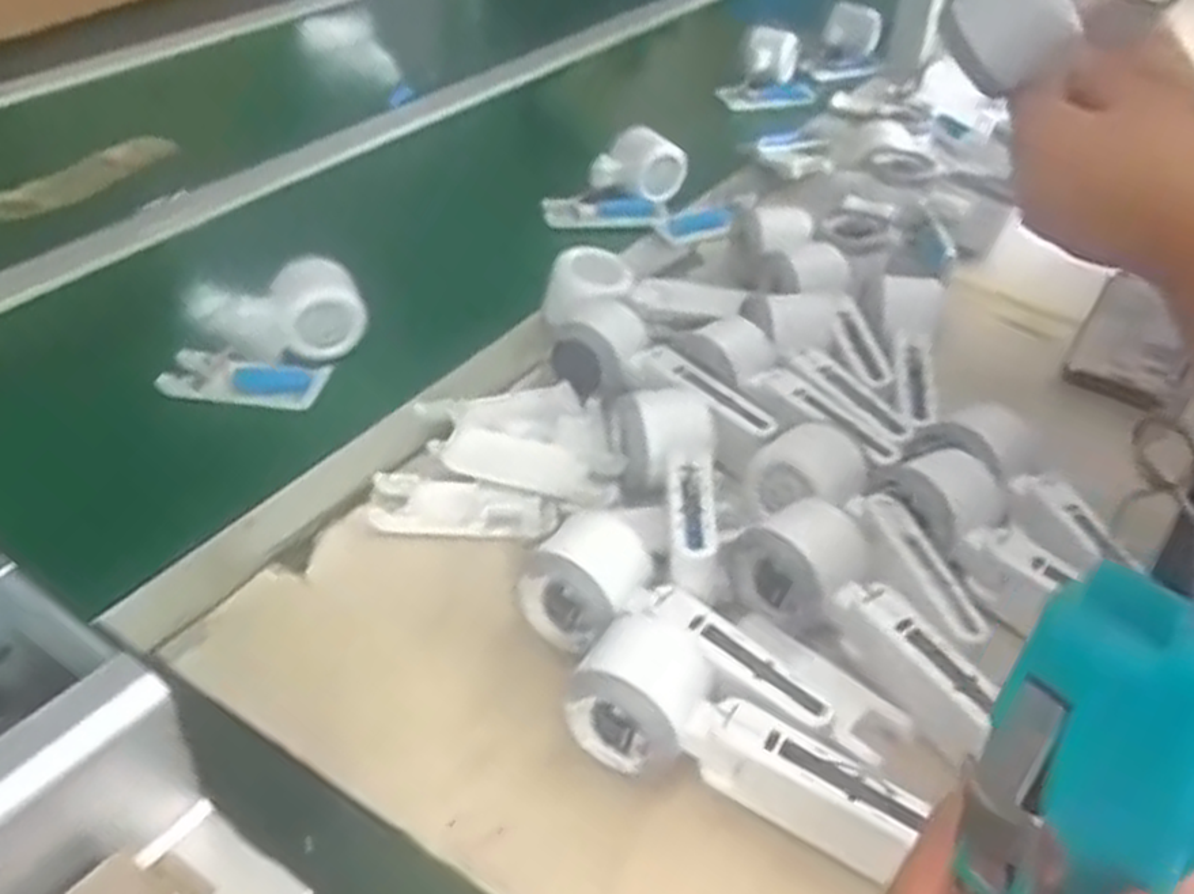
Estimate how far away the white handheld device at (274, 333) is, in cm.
69.9
